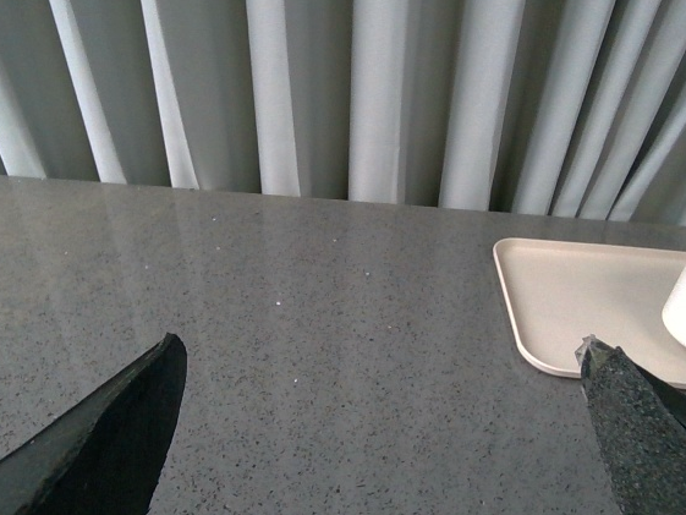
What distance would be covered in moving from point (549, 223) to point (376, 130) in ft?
0.874

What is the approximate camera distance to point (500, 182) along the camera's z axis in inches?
27.35

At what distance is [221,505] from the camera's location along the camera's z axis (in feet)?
1.033

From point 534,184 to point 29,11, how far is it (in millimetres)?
707

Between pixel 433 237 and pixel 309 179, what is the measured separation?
0.203 meters

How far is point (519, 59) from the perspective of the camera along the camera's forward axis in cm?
58.4

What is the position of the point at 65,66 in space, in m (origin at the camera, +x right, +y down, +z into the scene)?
(-0.387, -0.266, 0.664)

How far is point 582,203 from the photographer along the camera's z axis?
670mm

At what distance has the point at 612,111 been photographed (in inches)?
22.49

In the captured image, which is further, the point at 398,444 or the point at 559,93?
the point at 559,93

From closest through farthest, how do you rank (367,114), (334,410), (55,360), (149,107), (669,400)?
(669,400), (334,410), (55,360), (367,114), (149,107)

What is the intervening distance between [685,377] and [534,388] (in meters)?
0.137

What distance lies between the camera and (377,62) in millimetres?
581

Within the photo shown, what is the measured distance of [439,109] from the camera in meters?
0.645

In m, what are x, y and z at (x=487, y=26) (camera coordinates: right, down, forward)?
(0.163, -0.260, 0.545)

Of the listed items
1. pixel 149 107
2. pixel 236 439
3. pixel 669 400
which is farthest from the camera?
pixel 149 107

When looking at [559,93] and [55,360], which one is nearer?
[55,360]

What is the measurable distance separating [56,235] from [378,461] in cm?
49.1

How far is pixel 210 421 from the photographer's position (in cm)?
36.9

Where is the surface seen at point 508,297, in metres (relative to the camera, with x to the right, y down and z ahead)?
(0.167, 0.041, 0.495)

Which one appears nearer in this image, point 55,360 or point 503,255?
point 55,360

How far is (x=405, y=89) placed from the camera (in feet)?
1.962

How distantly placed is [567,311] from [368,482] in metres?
0.285
